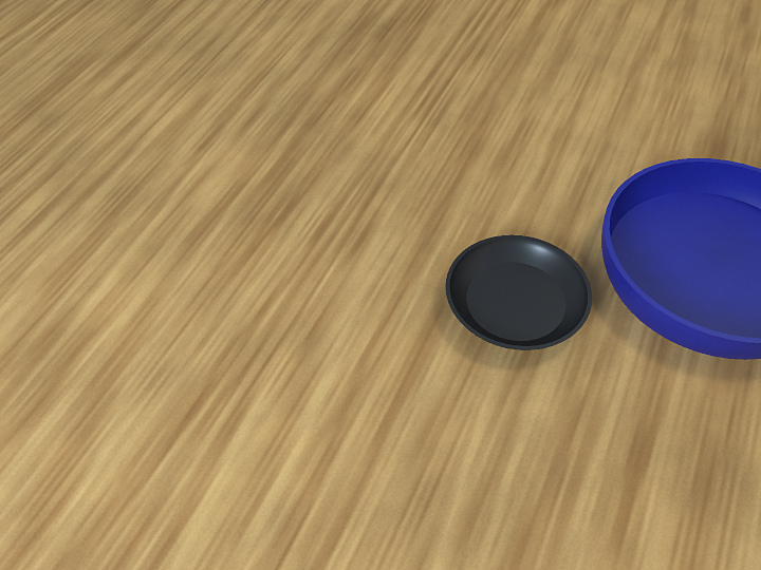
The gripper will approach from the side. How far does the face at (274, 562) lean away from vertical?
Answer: About 90°
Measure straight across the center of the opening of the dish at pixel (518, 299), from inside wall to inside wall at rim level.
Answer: About 61 millimeters
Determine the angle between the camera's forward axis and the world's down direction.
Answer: About 38°
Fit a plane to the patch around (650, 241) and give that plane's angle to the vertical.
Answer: About 90°
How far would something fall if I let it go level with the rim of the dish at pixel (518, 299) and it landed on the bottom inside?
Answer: About 8 millimeters
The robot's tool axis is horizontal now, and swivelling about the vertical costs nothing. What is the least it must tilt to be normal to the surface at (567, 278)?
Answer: About 49°
